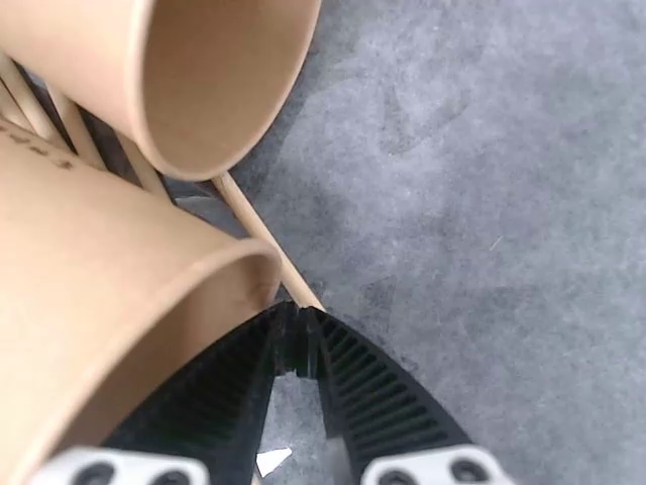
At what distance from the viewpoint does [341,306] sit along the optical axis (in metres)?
0.137

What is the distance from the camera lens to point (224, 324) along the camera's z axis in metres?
0.135

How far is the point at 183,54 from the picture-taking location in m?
0.137

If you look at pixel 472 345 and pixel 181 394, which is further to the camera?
pixel 472 345

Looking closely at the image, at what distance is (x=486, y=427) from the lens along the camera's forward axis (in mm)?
133

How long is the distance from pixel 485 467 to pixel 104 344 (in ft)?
0.205

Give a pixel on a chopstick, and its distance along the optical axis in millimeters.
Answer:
(243, 209), 137 millimeters

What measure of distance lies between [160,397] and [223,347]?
0.019 m

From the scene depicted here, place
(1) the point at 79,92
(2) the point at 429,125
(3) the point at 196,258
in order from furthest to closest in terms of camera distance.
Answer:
(2) the point at 429,125 > (1) the point at 79,92 > (3) the point at 196,258

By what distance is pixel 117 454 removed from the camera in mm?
73

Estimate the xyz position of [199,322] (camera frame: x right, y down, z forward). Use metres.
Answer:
(-0.040, 0.024, 0.135)

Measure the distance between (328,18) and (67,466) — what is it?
0.139 m

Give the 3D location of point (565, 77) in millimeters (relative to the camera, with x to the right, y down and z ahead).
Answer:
(74, -53, 145)

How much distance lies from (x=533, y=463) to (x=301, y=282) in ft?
0.278

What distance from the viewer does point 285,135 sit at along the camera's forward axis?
0.144m

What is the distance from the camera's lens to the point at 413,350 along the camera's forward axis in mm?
135

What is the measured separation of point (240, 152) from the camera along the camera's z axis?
5.02 inches

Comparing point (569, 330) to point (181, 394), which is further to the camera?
point (569, 330)
